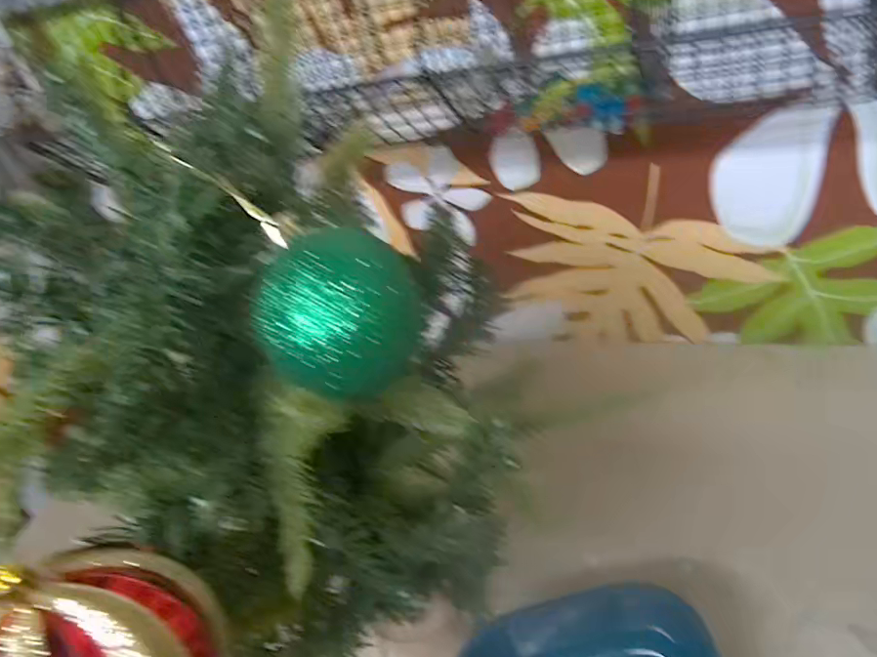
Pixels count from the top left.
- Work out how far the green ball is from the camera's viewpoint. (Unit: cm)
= 21.6
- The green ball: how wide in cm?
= 5.5
